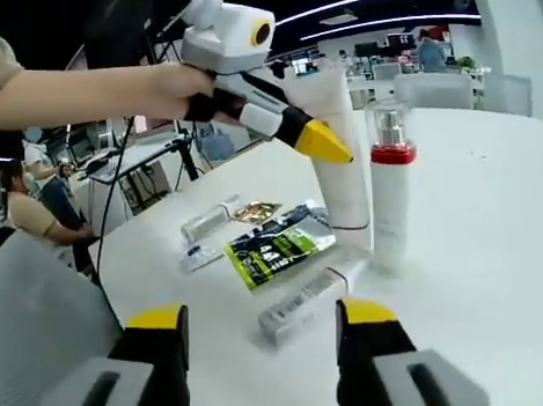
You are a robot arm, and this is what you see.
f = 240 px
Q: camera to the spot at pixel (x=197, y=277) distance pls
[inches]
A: Approximately 12 inches.
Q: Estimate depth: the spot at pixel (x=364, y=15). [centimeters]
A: Approximately 396 centimeters.
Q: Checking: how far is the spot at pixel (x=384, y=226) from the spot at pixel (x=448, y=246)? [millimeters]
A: Approximately 106 millimeters.
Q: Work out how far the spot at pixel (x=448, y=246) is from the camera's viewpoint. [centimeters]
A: Approximately 22 centimeters.
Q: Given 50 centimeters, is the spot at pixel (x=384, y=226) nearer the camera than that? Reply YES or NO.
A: YES.
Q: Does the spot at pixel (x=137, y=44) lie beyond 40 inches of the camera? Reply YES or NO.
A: NO.
